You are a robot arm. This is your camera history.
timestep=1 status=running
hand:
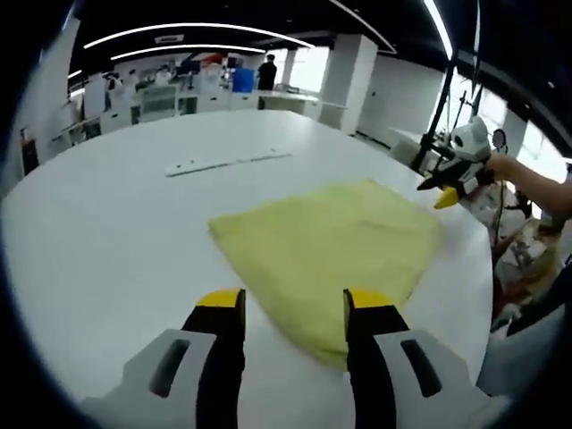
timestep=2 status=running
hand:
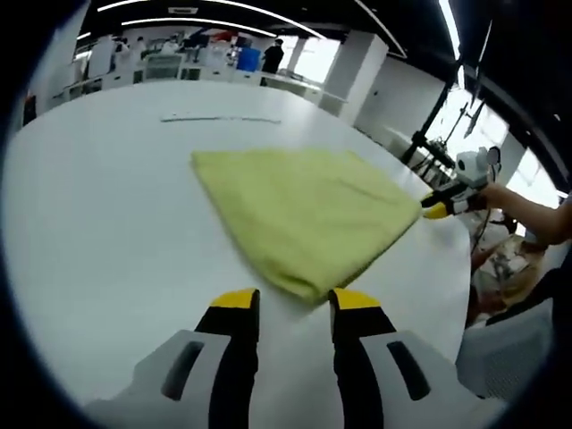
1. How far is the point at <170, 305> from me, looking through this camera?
I'd say 9.3 centimetres.
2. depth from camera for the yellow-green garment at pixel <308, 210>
Roughly 20.7 centimetres.
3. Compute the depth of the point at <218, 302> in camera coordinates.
Somewhere near 8.4 centimetres.
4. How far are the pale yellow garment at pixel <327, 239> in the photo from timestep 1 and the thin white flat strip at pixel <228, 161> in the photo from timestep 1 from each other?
~26.1 centimetres
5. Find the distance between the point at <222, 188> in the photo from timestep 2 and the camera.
Roughly 18.8 centimetres.
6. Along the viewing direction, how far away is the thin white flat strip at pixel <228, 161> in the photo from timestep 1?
About 36.7 centimetres from the camera.
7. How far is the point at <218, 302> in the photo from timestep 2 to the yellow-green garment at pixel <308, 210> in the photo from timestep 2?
Straight line: 14.3 centimetres.
